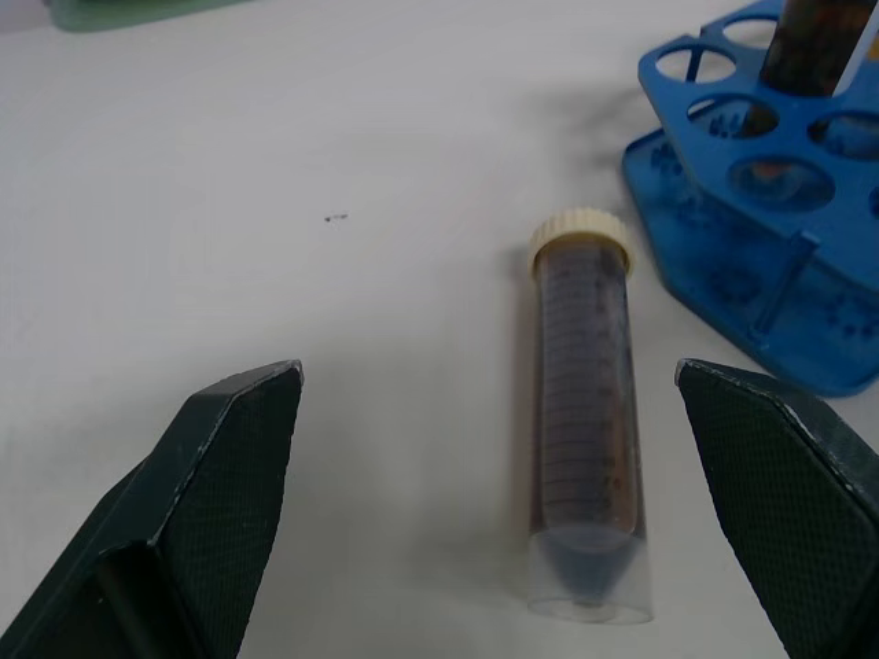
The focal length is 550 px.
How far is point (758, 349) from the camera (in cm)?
16.8
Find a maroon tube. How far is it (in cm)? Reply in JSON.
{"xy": [588, 452], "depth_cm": 12.9}
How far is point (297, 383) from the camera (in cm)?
9.7
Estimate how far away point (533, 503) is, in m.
0.131
